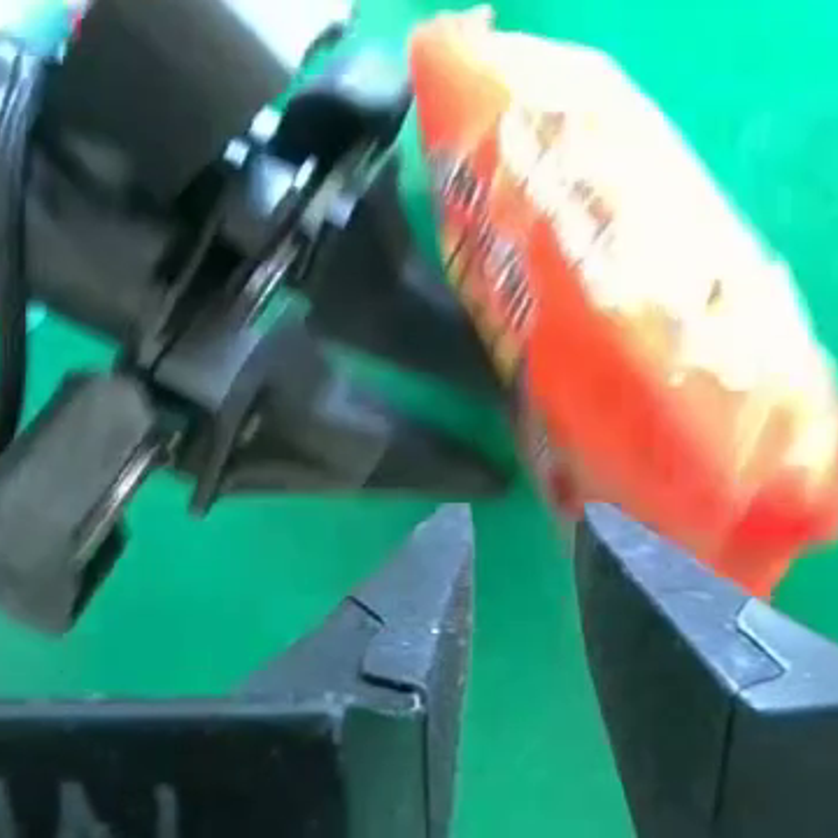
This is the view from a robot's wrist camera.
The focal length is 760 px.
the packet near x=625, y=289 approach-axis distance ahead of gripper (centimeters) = 3.1
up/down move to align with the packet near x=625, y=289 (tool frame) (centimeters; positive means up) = 3.2
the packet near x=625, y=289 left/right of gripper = right
